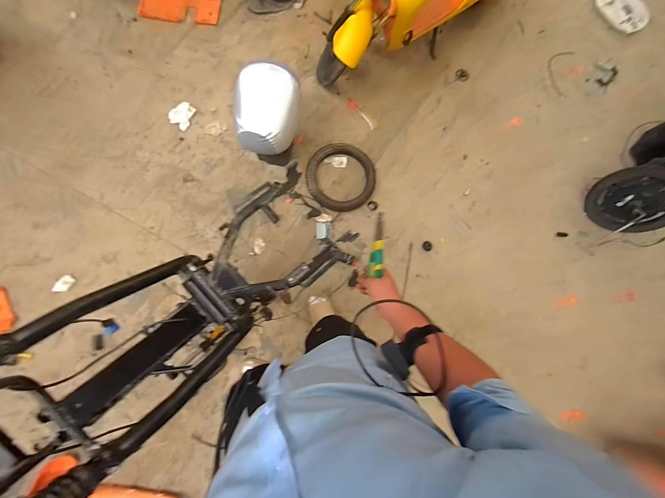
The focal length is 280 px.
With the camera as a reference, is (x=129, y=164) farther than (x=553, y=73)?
No

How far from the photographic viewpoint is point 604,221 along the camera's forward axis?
1.566m

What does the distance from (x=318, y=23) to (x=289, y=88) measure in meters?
0.835

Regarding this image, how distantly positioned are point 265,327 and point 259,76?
3.695ft

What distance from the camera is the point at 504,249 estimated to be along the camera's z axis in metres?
1.532

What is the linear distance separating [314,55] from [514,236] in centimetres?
152.3

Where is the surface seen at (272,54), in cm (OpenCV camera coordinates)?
(-33.6, -109.3, 157.5)

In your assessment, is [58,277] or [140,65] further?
[140,65]

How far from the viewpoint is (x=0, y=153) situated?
1378 mm

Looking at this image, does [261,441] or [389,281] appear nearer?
[261,441]

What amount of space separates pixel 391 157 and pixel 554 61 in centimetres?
121.9

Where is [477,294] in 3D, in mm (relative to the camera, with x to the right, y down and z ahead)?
(783, 247, 1517)

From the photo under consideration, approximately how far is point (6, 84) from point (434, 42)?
7.532ft

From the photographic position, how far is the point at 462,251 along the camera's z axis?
5.043 ft

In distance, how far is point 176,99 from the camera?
1.517 metres

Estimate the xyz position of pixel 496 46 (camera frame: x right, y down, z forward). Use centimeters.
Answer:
(99.0, -122.5, 169.2)

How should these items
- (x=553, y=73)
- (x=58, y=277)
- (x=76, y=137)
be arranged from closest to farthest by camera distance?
(x=58, y=277) < (x=76, y=137) < (x=553, y=73)

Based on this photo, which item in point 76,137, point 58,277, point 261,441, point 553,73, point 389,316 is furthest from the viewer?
point 553,73

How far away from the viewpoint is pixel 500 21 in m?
1.660

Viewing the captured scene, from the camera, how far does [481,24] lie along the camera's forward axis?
1647 mm

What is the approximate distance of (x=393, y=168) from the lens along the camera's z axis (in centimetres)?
157.2

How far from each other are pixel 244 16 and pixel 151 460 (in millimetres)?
2285

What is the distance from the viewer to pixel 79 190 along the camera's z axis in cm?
138.8
